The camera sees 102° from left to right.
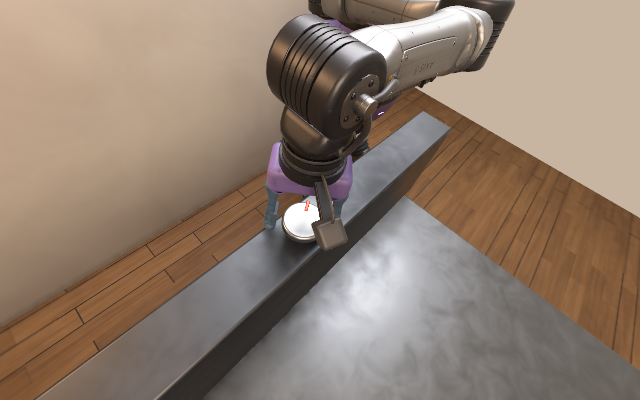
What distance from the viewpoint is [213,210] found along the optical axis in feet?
4.936

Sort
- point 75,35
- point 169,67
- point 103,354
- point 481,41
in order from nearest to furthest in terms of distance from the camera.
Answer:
1. point 103,354
2. point 481,41
3. point 75,35
4. point 169,67

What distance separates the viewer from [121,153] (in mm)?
967

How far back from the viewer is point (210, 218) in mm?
1472

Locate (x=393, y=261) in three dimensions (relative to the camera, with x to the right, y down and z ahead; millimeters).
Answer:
(173, 144, 613)

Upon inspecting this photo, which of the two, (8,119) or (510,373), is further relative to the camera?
(8,119)

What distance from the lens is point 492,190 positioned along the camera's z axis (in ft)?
6.354

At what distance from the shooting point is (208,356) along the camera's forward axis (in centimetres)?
28.2

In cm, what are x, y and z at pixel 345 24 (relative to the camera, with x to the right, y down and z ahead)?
(7.0, -47.9, 71.3)

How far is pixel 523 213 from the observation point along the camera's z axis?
72.66 inches

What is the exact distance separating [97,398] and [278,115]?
55.64 inches

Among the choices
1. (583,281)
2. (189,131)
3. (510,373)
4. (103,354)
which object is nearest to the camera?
(103,354)

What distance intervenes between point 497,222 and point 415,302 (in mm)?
1556

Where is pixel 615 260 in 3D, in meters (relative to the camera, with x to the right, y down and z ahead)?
(1.944, 0.398, 1.718)

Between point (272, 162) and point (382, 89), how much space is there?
123mm

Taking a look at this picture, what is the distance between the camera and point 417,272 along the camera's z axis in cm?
60.6

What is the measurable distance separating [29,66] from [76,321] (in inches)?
39.57

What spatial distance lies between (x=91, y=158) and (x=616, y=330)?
8.587ft

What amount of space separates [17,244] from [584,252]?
9.546 ft

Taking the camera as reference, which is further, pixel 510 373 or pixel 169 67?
pixel 169 67

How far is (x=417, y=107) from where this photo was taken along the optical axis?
244.3 cm

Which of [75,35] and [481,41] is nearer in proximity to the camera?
[481,41]

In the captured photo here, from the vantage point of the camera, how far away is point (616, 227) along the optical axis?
74.74 inches
